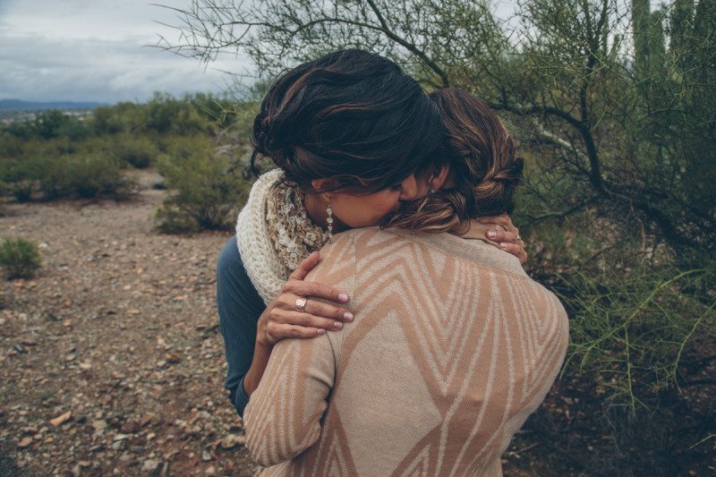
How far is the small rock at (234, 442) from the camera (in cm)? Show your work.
Endpoints: (220, 443), (244, 438)
Real size: about 15.5 cm
Size in pixels = sqrt((244 - 220)^2 + (443 - 438)^2) = 25 px
Focal length: about 490 px
Distance = focal length * real size / size in pixels = 490 * 15.5 / 25 = 303.8 cm
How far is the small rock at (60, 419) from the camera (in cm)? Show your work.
Endpoints: (50, 424), (71, 412)
Real size: about 15.8 cm
Size in pixels = sqrt((71 - 50)^2 + (424 - 412)^2) = 24 px
Distance = focal length * real size / size in pixels = 490 * 15.8 / 24 = 322.6 cm
